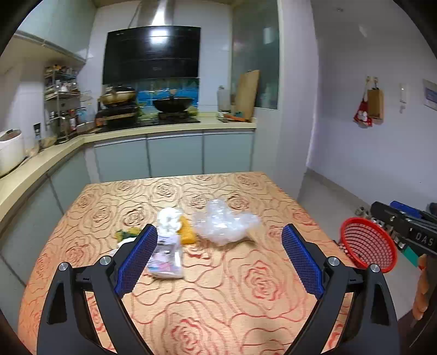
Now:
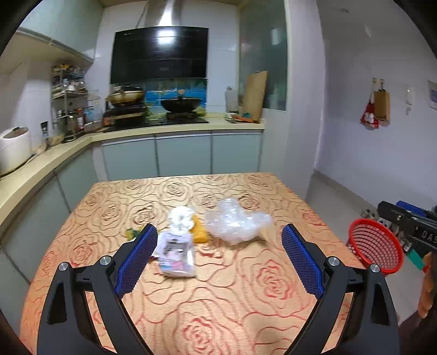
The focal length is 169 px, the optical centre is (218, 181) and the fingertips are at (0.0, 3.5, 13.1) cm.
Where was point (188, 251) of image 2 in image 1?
[175, 253]
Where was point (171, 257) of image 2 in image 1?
[158, 258]
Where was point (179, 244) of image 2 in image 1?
[166, 246]
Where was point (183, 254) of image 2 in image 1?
[170, 255]
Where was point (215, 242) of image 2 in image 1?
[203, 243]
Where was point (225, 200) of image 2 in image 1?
[212, 201]
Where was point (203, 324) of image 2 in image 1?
[191, 325]
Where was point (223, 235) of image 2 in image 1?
[211, 236]
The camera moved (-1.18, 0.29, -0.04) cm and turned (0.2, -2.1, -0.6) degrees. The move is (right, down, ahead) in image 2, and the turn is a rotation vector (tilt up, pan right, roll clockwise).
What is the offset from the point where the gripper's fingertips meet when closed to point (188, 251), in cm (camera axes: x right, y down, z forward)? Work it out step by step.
Same point in image 1: (175, 253)
Lens distortion: small
With the camera's turn undone = (175, 253) rotated by (-0.2, 2.1, 0.6) degrees = (181, 253)
Disparity in x = 181 - 188 = -7 px, too small to triangulate
Estimated depth ≈ 23.6 cm
Right of the camera ≈ -4.6 cm
Down from the camera ≈ 10.6 cm
Offset = (right, down, depth) - fingertips = (-4.6, 10.6, 23.6) - (0.0, 3.5, 13.1) = (-4.6, 7.1, 10.5) cm
Would the fingertips close on that exact spot? no
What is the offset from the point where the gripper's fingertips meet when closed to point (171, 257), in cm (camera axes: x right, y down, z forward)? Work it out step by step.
Same point in image 1: (158, 258)
Lens distortion: too large to triangulate
Estimated depth ≈ 21.6 cm
Right of the camera ≈ -6.7 cm
Down from the camera ≈ 10.7 cm
Offset = (right, down, depth) - fingertips = (-6.7, 10.7, 21.6) - (0.0, 3.5, 13.1) = (-6.7, 7.2, 8.5) cm
Would the fingertips close on that exact spot? no
